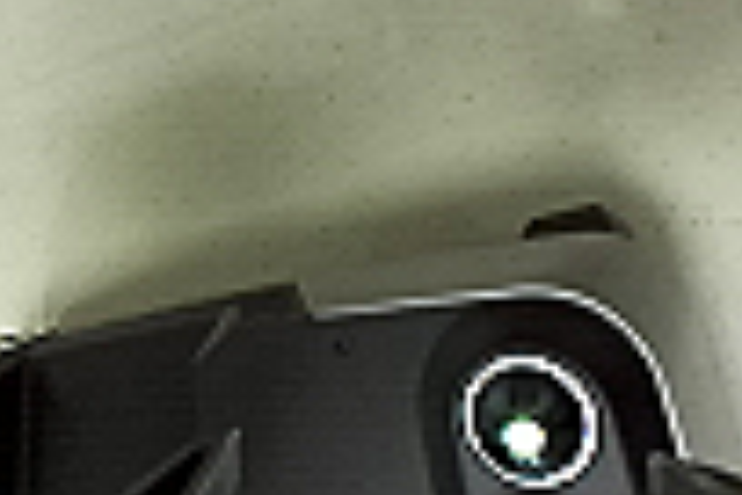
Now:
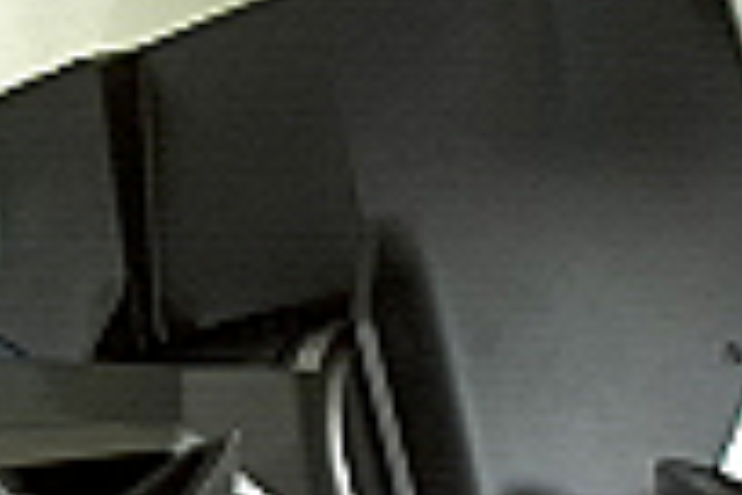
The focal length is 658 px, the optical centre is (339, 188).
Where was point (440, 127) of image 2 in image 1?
out of view
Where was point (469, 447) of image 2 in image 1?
out of view
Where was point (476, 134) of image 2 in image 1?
out of view
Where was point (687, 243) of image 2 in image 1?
out of view
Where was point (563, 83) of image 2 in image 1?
out of view
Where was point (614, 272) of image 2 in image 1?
out of view
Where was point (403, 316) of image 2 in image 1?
out of view
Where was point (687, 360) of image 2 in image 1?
out of view
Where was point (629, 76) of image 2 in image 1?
out of view
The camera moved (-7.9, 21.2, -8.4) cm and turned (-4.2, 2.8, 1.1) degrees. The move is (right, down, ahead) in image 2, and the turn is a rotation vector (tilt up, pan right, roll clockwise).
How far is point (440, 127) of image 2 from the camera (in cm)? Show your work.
In image 1: out of view, so can't triangulate
Estimated depth ≈ 39.8 cm
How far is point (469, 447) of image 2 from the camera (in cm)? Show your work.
In image 1: out of view, so can't triangulate
Estimated depth ≈ 37.1 cm
